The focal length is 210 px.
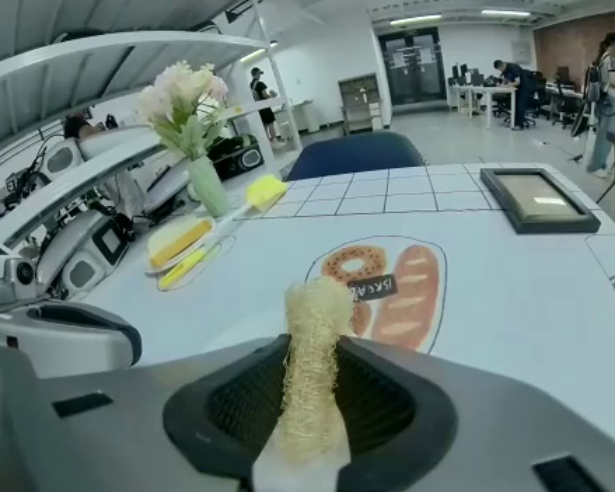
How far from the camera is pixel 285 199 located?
0.392 m

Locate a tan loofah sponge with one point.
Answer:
(313, 355)

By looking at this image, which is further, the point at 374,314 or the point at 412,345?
the point at 374,314

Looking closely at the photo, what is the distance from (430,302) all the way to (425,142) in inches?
140.86

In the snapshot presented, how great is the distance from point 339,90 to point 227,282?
16.485ft

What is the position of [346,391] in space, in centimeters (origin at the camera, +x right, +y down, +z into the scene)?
(1.9, 7.2, 9.3)

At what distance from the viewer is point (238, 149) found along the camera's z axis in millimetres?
1313

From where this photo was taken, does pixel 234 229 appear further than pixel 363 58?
No

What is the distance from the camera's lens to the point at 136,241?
83.0cm

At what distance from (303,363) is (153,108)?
1.307 feet

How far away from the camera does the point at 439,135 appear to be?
2.905 metres

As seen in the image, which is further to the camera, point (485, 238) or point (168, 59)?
point (168, 59)

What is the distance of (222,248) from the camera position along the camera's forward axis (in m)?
0.317

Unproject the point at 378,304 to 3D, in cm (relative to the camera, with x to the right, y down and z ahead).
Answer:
(5.8, 4.8, 16.5)

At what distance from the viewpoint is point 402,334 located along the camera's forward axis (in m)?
0.139

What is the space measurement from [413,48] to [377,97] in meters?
1.706

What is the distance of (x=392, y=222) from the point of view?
0.245 meters

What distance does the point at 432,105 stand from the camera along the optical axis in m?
4.028
